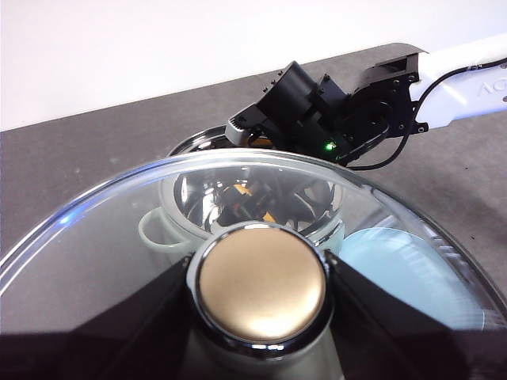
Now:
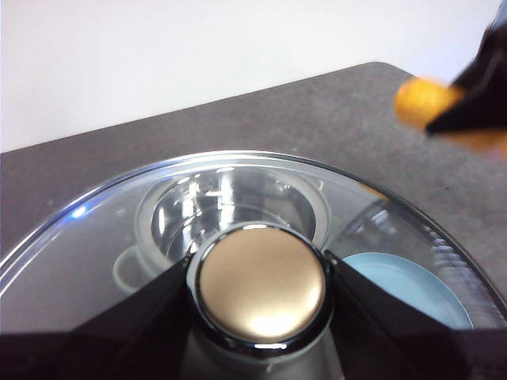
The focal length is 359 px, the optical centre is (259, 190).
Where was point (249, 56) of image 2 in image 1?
[270, 34]
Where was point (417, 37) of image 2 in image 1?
[442, 19]
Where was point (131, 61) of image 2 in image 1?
[155, 37]
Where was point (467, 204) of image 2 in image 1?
[485, 184]
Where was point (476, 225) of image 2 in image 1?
[493, 204]
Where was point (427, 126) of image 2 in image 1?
moved
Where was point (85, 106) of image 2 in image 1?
[110, 81]
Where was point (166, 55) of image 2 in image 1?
[189, 32]
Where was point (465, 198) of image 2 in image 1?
[483, 178]
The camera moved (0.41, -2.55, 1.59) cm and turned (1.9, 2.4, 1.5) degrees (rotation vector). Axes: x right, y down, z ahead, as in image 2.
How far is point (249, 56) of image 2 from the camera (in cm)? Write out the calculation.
Same point in image 1: (270, 34)
Lens distortion: small
With the camera's turn undone = (270, 34) rotated by (-1.9, -2.4, -1.5) degrees = (251, 48)
Shift in y = 48 - 56 = -8 px, too small to triangulate
Depth by eye ≈ 91.4 cm
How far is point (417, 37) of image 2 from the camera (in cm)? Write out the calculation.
Same point in image 1: (442, 19)
Lens distortion: small
With the camera's turn undone = (442, 19) rotated by (-1.9, -2.4, -1.5) degrees = (417, 32)
Shift in y = 32 - 37 = -5 px, too small to triangulate
Depth by eye ≈ 121.2 cm
